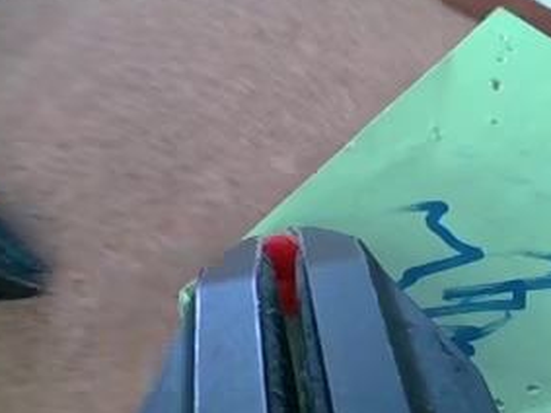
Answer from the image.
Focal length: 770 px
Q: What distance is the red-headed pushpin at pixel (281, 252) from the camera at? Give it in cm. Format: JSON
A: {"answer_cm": 9}
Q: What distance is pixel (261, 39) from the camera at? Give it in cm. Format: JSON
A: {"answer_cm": 27}
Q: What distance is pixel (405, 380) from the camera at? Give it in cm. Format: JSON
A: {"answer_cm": 7}
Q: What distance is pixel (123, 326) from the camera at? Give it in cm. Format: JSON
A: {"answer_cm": 21}
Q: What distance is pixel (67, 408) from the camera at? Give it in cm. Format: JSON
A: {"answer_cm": 19}
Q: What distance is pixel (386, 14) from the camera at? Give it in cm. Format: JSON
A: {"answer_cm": 27}
